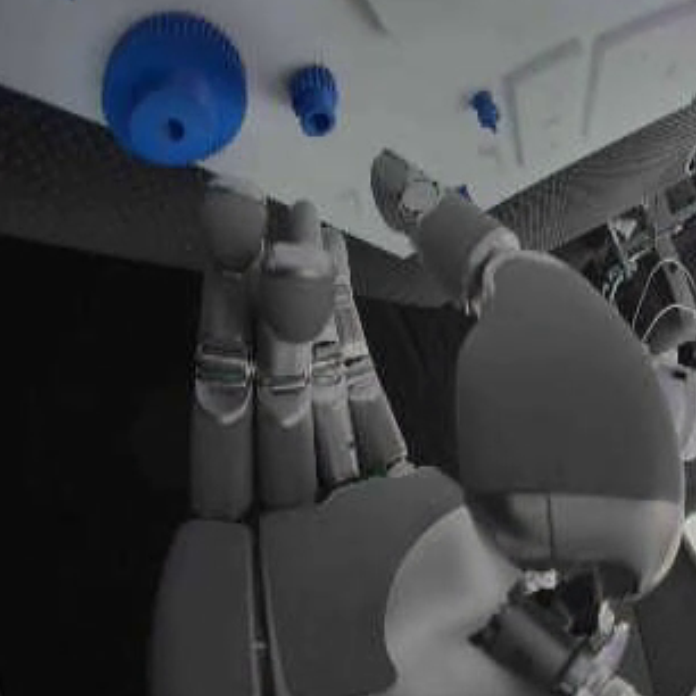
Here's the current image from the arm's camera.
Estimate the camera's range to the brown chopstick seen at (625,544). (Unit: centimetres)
not in view
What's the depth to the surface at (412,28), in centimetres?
9.8 cm
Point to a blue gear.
(174,89)
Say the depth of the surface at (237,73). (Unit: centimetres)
9.9 cm
